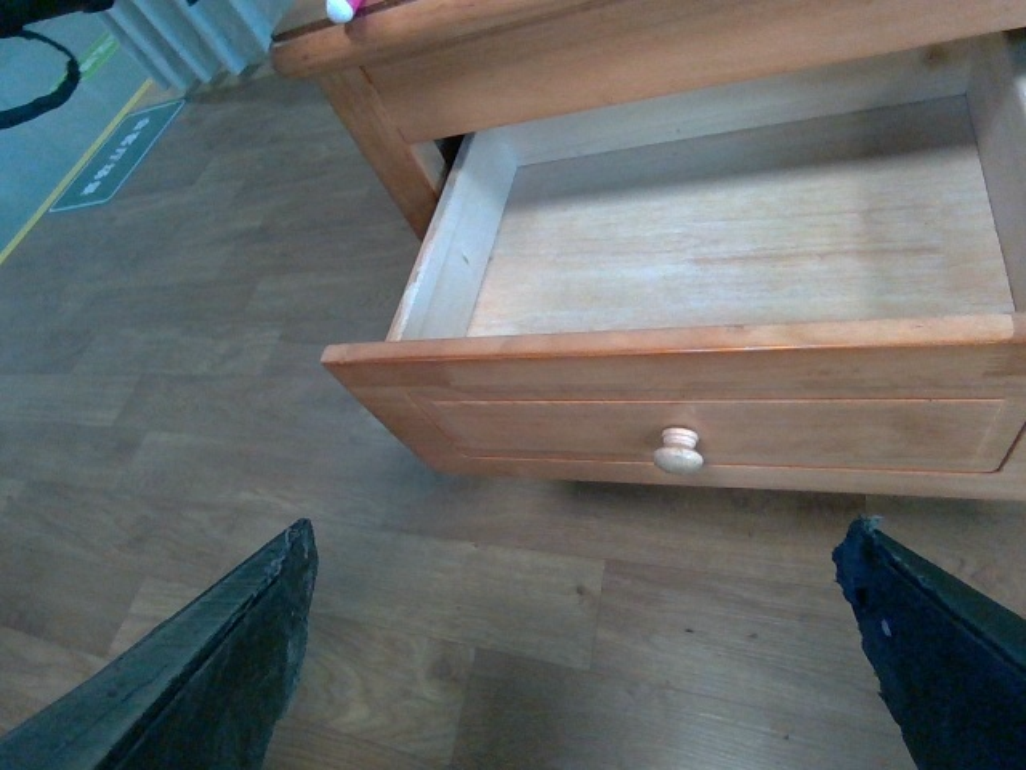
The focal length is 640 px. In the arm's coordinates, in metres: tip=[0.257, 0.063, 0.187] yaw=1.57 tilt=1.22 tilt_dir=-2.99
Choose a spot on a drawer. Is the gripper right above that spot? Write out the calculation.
Drawer: pixel (706, 421)
Spot straight below the gripper: below the picture
Gap right in the picture ≈ 0.020 m
Gap up in the picture ≈ 0.139 m
Picture right, in the arm's axes = (cos(yaw), sin(yaw)) = (cos(1.57), sin(1.57)) = (0.001, 1.000)
Picture up, in the arm's axes = (-sin(yaw), cos(yaw)) = (-1.000, 0.001)
Move = gap right * picture right + gap up * picture up = 0.020 * (0.001, 1.000) + 0.139 * (-1.000, 0.001) = (-0.139, 0.020) m
New position = tip + move = (0.257, 0.063) + (-0.139, 0.020) = (0.118, 0.083) m
Length of the move = sqrt((-0.139)^2 + 0.020^2) = 0.140 m
Lined up (within 0.02 m)? 0.140 >= 0.02, so no
